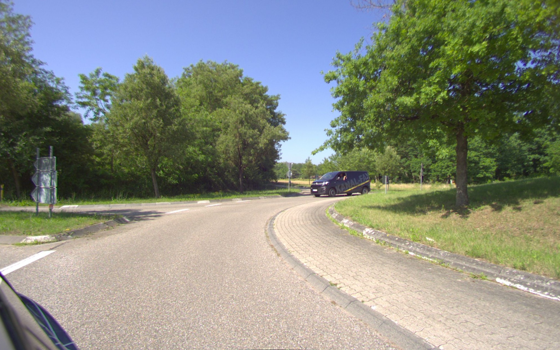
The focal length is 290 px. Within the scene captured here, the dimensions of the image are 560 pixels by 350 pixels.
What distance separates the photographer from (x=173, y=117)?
18.5 meters

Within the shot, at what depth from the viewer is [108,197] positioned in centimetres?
2086

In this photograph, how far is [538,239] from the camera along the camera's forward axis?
17.8ft

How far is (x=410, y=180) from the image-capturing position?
242 feet

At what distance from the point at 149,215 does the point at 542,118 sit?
44.0 ft

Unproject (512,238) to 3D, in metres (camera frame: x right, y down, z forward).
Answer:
(4.67, 1.23, 5.73)

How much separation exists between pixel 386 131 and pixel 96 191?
73.5ft

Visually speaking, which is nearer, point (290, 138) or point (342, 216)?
point (342, 216)

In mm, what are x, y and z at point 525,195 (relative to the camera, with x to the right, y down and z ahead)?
(6988, 576, 8141)

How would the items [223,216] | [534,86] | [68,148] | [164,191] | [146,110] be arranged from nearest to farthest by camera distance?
[534,86]
[223,216]
[146,110]
[68,148]
[164,191]

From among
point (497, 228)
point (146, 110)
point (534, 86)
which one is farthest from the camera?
point (146, 110)

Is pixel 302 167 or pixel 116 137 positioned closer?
pixel 116 137

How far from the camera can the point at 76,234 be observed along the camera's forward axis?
7.46 metres

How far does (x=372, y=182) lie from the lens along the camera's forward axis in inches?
892

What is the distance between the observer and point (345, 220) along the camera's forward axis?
808cm

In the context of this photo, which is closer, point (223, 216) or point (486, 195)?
point (486, 195)

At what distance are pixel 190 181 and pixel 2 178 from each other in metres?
12.0

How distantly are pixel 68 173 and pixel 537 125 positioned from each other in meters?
23.9

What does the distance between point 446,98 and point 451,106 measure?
0.27 m

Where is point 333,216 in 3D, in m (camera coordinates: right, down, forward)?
(1.85, 1.32, 9.23)

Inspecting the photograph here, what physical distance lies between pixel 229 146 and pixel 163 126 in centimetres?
464

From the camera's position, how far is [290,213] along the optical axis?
11205 mm

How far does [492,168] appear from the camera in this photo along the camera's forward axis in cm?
5041
